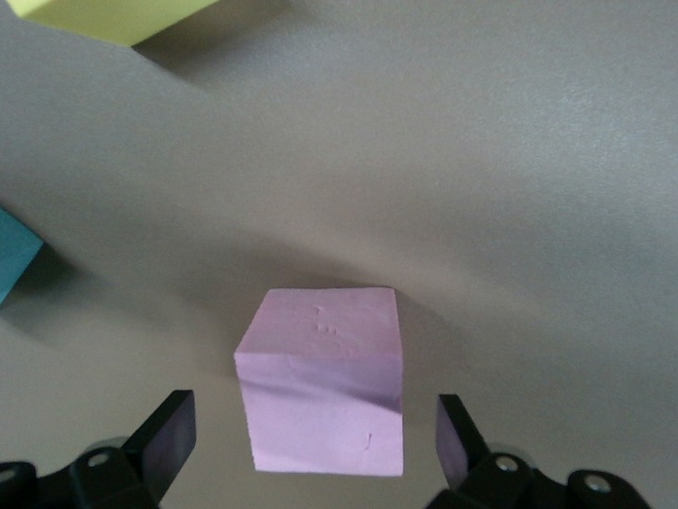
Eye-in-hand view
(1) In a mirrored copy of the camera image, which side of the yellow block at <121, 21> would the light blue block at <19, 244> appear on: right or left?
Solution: right
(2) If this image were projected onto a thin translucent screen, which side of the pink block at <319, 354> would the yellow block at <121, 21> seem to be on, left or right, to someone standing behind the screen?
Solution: right
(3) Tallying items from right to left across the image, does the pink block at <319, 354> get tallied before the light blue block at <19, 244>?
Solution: yes
